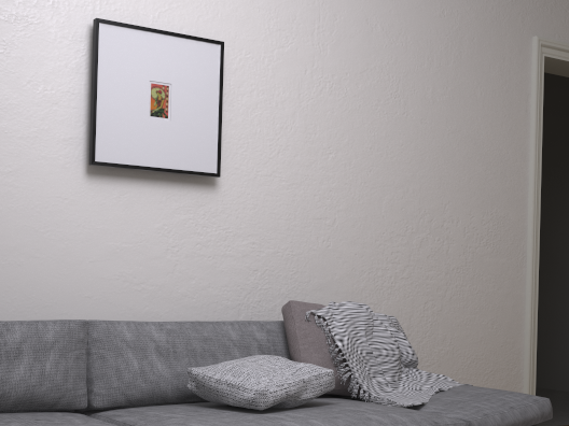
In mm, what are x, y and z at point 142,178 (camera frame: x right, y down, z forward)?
(-582, -142, 3939)

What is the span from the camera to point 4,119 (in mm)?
3644

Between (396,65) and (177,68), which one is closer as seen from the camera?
(177,68)

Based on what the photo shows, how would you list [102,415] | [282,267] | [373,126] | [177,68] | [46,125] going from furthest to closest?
[373,126] > [282,267] > [177,68] > [46,125] > [102,415]

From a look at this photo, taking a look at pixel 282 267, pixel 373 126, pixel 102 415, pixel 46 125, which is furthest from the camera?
pixel 373 126

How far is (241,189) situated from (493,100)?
161cm

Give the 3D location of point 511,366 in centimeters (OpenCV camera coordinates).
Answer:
(121, 82, 505)

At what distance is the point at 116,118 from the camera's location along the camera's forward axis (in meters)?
3.82

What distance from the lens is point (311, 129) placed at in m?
4.41

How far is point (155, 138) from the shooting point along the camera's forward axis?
3909mm

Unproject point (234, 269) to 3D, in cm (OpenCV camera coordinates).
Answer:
(-22, 25, 415)

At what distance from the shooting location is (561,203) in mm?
8832

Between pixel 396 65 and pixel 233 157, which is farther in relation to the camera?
pixel 396 65

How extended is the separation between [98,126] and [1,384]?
112cm

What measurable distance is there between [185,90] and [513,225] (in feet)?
6.72

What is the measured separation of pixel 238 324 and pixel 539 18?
261cm

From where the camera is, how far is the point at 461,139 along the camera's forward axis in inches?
194

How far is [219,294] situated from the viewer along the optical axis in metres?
4.10

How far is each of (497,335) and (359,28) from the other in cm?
175

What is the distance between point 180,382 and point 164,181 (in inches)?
35.2

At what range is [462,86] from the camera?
494 centimetres

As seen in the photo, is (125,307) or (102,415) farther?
(125,307)

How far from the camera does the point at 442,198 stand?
15.8ft
